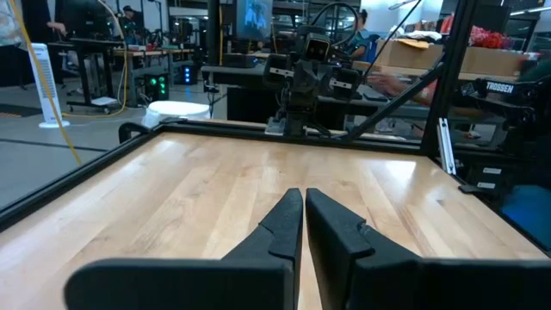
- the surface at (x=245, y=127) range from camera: 78 centimetres
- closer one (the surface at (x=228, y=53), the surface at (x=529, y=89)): The surface at (x=529, y=89)
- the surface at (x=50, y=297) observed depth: 26 centimetres
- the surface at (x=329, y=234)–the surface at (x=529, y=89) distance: 86 centimetres
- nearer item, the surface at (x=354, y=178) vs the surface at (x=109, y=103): The surface at (x=354, y=178)
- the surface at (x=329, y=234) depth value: 7 centimetres
